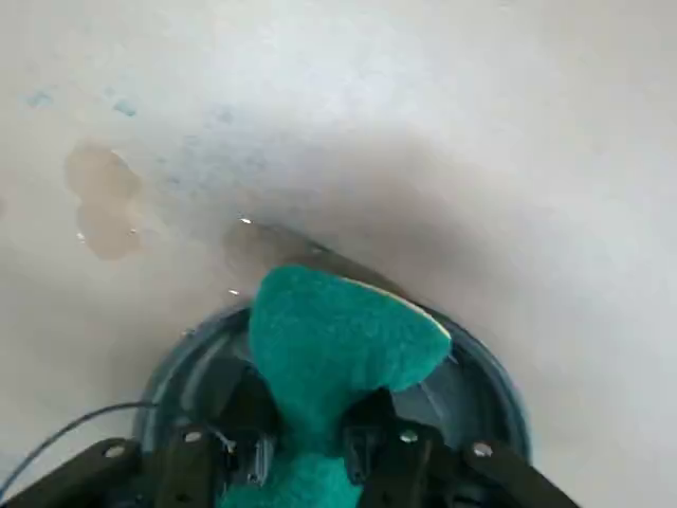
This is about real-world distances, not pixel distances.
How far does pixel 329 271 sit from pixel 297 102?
6.8 cm

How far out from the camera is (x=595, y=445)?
19.4 centimetres

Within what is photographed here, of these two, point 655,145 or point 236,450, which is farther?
point 655,145

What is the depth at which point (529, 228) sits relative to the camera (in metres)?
0.165

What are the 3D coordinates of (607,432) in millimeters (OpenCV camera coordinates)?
(125, 82, 191)

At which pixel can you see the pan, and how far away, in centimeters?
(489,374), 16.6 centimeters

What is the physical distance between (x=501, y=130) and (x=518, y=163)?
14mm

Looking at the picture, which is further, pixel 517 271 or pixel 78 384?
pixel 78 384

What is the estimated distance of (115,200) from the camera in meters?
0.166

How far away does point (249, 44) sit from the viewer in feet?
0.489

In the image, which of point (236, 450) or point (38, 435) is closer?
point (236, 450)

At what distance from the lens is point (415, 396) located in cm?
18.6

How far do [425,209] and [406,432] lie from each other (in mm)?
91

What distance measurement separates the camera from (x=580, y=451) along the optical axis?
0.195m

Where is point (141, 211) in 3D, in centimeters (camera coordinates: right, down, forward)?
(-8.2, -1.9, 16.7)

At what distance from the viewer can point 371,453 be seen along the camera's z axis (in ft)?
0.351

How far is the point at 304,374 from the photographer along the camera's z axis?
0.122m

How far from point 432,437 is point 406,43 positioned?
5.16 inches
